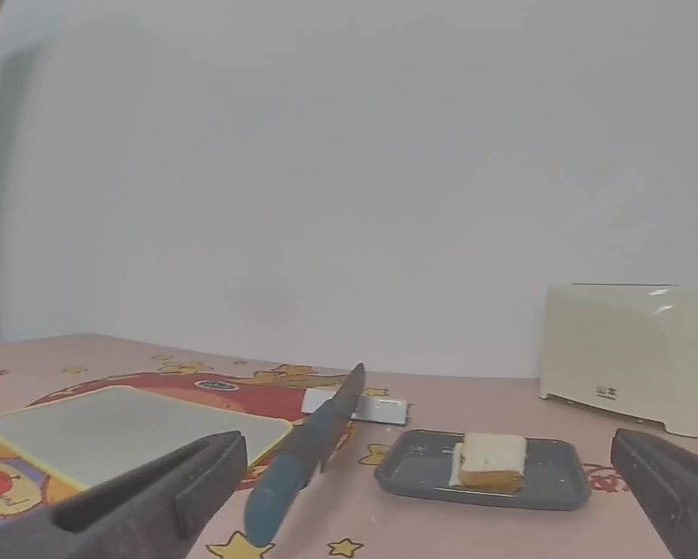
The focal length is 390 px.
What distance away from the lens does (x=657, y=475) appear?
0.07 m

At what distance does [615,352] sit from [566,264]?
227 millimetres

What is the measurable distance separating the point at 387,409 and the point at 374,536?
186mm

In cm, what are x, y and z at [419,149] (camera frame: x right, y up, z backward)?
(11.6, 22.4, -63.8)

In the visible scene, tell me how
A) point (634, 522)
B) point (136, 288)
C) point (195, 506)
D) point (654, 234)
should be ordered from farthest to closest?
1. point (136, 288)
2. point (654, 234)
3. point (634, 522)
4. point (195, 506)

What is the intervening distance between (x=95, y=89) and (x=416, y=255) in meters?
0.91

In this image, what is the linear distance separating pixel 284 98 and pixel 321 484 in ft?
2.18

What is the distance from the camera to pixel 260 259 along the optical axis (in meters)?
0.72

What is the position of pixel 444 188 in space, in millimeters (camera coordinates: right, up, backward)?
(158, 152, -627)

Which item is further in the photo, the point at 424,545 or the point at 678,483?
the point at 424,545

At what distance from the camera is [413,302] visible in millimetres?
643

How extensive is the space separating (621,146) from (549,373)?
0.42 meters

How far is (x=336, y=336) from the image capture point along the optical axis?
68.0 centimetres

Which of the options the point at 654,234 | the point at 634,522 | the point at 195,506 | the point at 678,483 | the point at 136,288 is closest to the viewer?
the point at 678,483

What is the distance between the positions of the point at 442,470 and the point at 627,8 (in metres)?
0.85

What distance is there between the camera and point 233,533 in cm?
20.7

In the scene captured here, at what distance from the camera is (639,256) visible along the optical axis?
535 millimetres

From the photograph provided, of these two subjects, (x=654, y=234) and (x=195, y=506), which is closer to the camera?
(x=195, y=506)

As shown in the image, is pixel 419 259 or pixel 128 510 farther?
pixel 419 259

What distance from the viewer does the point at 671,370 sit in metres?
0.32

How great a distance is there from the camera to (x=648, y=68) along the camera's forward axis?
20.20 inches

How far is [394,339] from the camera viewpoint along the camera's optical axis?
65.3 centimetres

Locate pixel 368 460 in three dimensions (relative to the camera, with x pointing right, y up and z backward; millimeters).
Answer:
(12, -150, -310)
